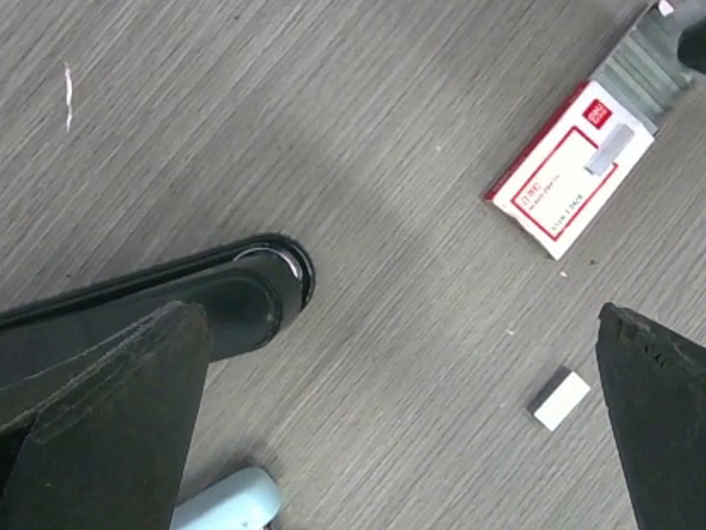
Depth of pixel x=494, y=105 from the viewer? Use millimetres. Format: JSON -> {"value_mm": 280}
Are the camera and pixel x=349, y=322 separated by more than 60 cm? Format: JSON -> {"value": false}
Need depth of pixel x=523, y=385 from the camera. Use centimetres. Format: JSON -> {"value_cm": 29.4}
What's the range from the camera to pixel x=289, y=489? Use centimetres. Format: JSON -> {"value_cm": 29.0}
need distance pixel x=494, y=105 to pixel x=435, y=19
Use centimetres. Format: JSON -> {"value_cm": 4.4}
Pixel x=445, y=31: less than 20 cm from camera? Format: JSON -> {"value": false}
